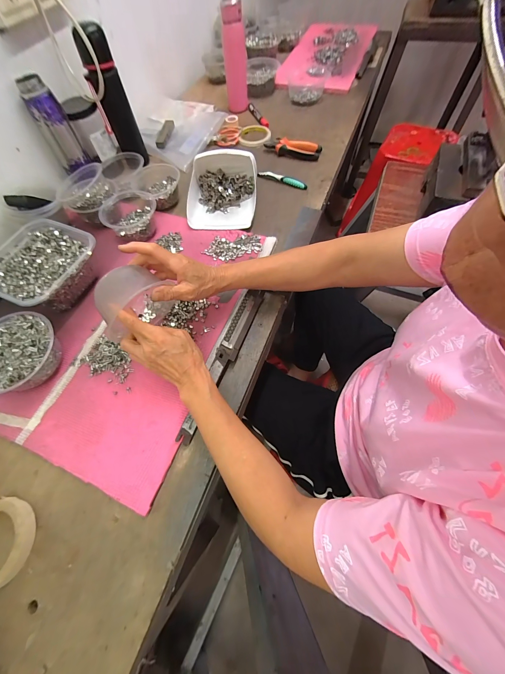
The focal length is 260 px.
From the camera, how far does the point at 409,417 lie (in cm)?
26.8

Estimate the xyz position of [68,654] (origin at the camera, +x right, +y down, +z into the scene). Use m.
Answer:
(-0.207, 0.354, 0.282)

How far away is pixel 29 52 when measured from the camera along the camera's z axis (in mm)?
476

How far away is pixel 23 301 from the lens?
1.297 ft

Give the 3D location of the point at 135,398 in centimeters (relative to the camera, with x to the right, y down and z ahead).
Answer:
(-18.7, 9.7, 39.7)

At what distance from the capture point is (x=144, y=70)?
99.4 centimetres

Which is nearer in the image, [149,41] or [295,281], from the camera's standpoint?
[295,281]

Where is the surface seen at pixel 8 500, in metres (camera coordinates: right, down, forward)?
(-0.336, 0.224, 0.337)

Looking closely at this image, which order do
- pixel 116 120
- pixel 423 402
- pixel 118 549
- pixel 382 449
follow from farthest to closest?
pixel 116 120
pixel 118 549
pixel 382 449
pixel 423 402

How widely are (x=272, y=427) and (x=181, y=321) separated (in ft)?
1.041

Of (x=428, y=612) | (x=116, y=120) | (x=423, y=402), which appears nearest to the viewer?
(x=428, y=612)

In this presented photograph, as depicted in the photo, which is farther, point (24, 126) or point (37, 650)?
point (24, 126)

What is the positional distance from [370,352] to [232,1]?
3.164ft

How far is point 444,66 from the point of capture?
1.407 metres

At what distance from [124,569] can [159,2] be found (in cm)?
147.0

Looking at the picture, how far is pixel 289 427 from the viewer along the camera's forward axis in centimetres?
58.6

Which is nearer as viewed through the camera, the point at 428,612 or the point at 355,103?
the point at 428,612

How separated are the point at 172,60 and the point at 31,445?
1.469 metres

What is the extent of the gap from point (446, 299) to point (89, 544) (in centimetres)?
52.3

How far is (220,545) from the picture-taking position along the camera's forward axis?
84.7 cm

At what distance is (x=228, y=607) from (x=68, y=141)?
4.541ft

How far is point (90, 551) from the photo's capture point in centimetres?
32.0

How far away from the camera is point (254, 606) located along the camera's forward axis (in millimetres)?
458
